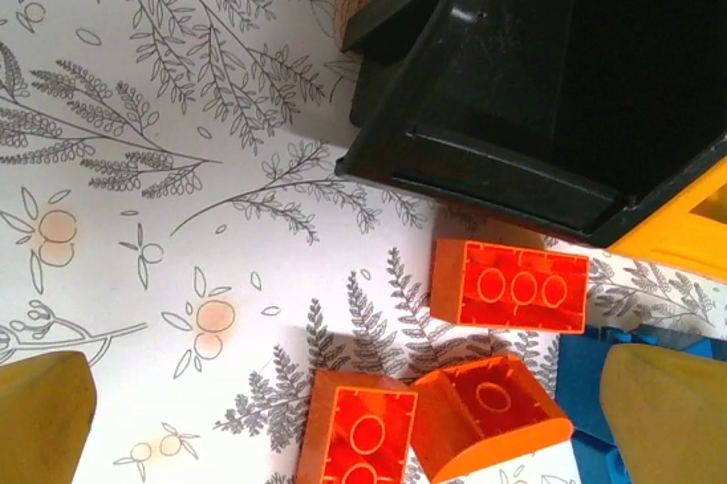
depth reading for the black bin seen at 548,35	239 mm.
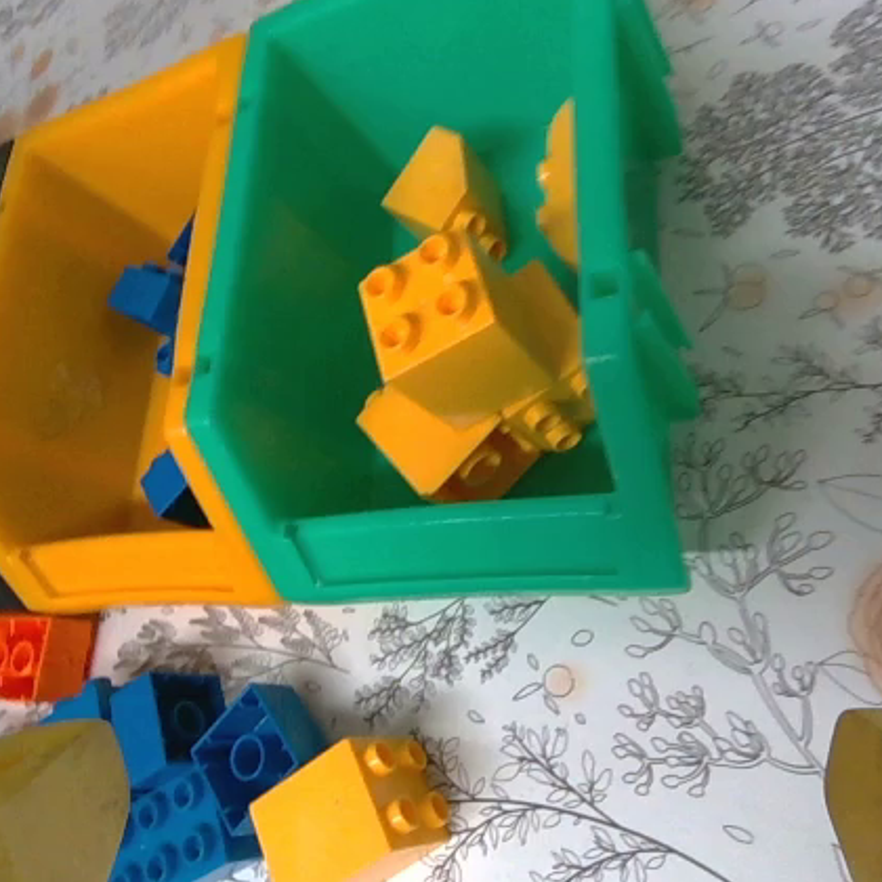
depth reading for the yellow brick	214 mm.
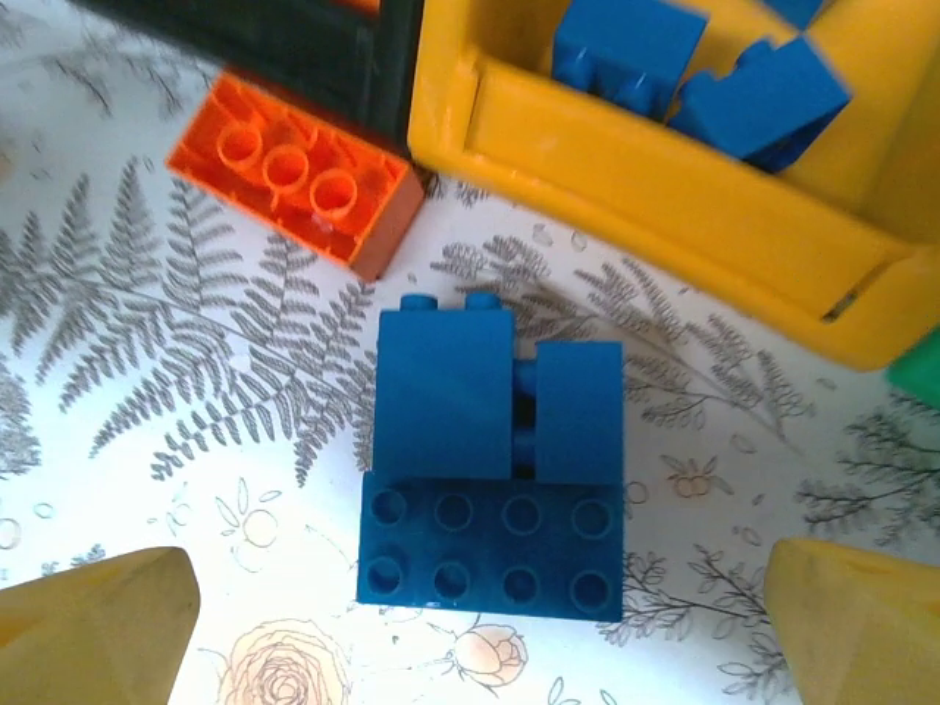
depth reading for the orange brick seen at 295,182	156 mm.
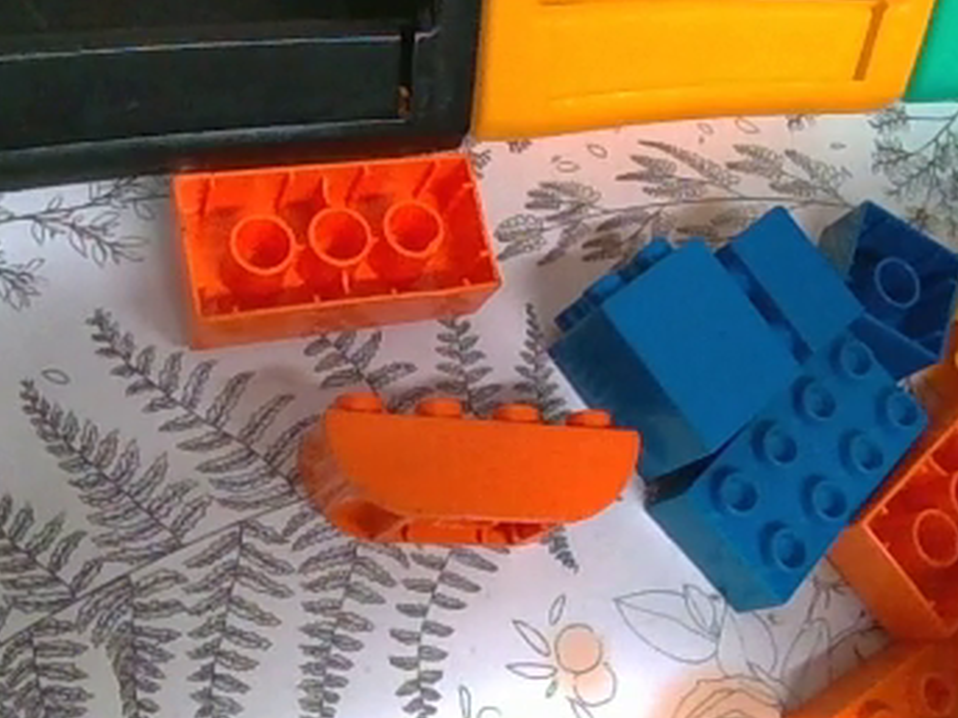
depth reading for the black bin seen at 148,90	202 mm.
